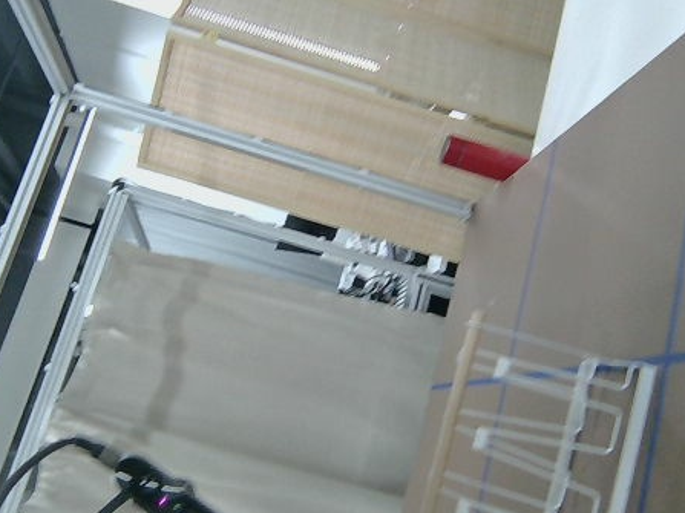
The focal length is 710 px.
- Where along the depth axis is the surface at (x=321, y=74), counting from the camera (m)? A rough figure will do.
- Around 2.0 metres.
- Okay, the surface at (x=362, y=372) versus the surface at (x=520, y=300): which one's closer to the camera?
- The surface at (x=520, y=300).
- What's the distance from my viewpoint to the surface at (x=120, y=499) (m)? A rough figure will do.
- Around 0.4 metres.
